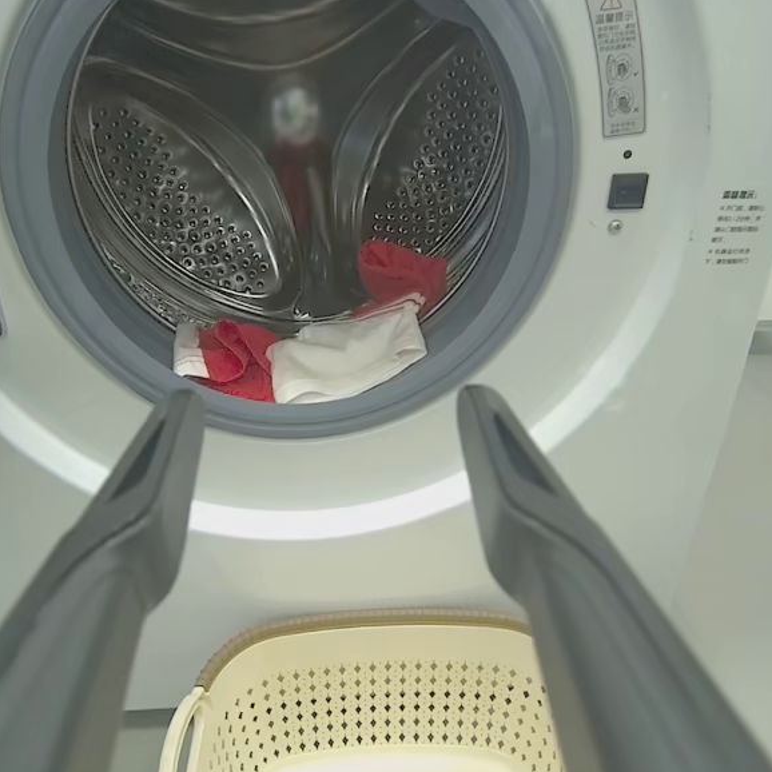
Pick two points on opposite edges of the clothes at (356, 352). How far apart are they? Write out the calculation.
True span: about 10.8 cm
Edges: (271, 378), (421, 334)
Span in pixels = sqrt((421 - 271)^2 + (378 - 334)^2) = 156 px
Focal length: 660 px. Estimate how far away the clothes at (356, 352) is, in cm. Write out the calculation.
Depth = focal length * true span / span in pixels = 660 * 10.8 / 156 = 45.7 cm
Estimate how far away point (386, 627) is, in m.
0.514
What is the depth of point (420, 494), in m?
0.490
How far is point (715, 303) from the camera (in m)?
0.411
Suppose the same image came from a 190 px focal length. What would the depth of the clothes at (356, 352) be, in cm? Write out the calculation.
Depth = focal length * true span / span in pixels = 190 * 10.8 / 156 = 13.2 cm
